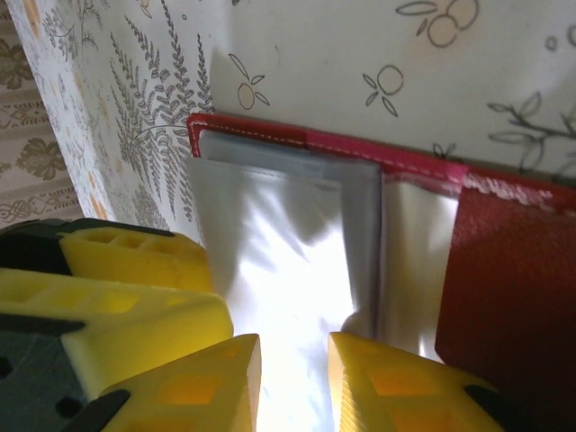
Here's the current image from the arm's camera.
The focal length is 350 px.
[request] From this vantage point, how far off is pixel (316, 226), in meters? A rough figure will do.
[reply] Around 0.09 m
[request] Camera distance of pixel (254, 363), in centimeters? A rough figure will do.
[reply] Around 8 cm
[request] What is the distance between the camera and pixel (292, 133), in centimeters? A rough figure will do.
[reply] Around 9 cm
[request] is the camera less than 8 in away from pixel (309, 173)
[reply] Yes
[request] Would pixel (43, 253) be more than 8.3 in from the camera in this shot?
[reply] No
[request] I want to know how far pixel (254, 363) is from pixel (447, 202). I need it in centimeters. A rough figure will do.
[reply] Around 5 cm
